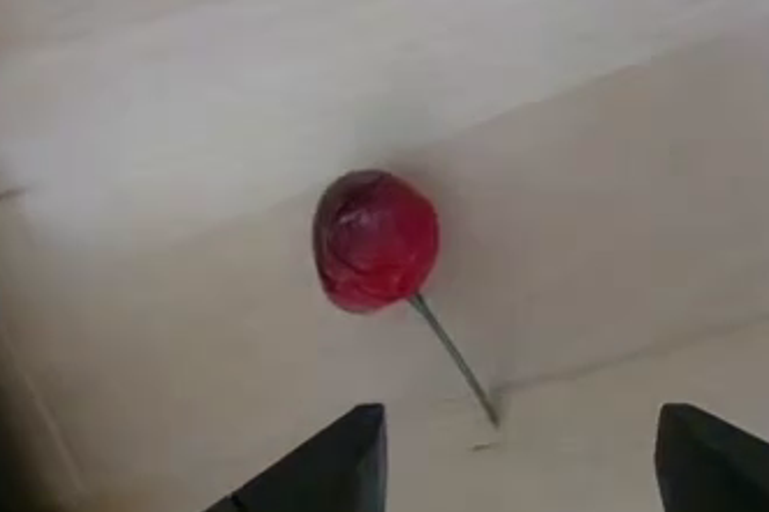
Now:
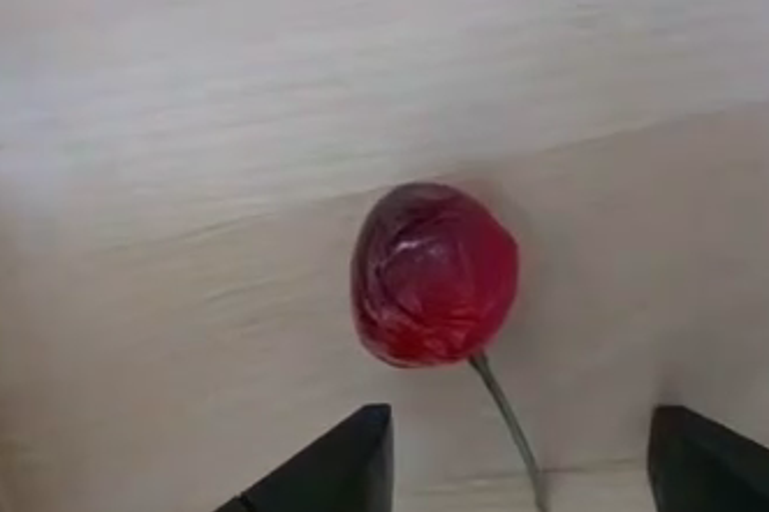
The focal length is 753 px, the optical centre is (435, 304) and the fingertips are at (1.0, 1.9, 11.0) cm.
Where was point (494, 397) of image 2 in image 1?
[433, 328]
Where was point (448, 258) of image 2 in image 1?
[378, 224]
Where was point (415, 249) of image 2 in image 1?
[352, 221]
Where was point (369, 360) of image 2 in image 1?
[336, 312]
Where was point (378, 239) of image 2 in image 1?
[327, 218]
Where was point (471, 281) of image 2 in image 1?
[400, 239]
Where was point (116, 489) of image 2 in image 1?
[163, 456]
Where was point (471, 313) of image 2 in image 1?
[402, 264]
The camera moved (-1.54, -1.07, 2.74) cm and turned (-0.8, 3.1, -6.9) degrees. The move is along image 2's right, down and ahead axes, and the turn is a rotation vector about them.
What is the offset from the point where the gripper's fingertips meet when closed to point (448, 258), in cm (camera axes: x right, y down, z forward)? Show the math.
Same point in image 1: (378, 224)
Lens distortion: small
Without the rotation = (378, 224) rotated by (0.8, -3.1, 6.9) degrees = (348, 204)
Parallax in x = 348 - 448 = -100 px
Pixels from centre = 348 - 435 = -87 px
Depth = (focal length * move right - pixels from centre * move ahead) / parallax = (753 * (-1.54) - (-87) * 2.74) / (-100) = (-1159.62 - (-238.38)) / (-100) = -921.24 / (-100) = 9.2 cm
Right of the camera = (x - centre x) * depth / focal length = (448 - 435) * 9.2 / 753 = 0.2 cm
Down from the camera = (y - centre y) * depth / focal length = (258 - 304) * 9.2 / 753 = -0.6 cm
Offset = (right, down, depth) - fingertips = (0.2, -0.6, 9.2) - (1.0, 1.9, 11.0) = (-0.8, -2.5, -1.8) cm
Is that point where the fingertips would close? no
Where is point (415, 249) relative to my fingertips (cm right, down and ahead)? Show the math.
Same point in image 1: (352, 221)
Lens distortion: small
Without the rotation = (352, 221) rotated by (0.8, -3.1, 6.9) degrees = (322, 198)
Parallax in x = 322 - 415 = -93 px
Pixels from centre = 322 - 435 = -113 px
Depth = (focal length * move right - pixels from centre * move ahead) / parallax = (753 * (-1.54) - (-113) * 2.74) / (-93) = (-1159.62 - (-309.62)) / (-93) = -850 / (-93) = 9.1 cm
Right of the camera = (x - centre x) * depth / focal length = (415 - 435) * 9.1 / 753 = -0.2 cm
Down from the camera = (y - centre y) * depth / focal length = (249 - 304) * 9.1 / 753 = -0.7 cm
Offset = (right, down, depth) - fingertips = (-0.2, -0.7, 9.1) - (1.0, 1.9, 11.0) = (-1.2, -2.6, -1.9) cm
Is that point where the fingertips would close? no
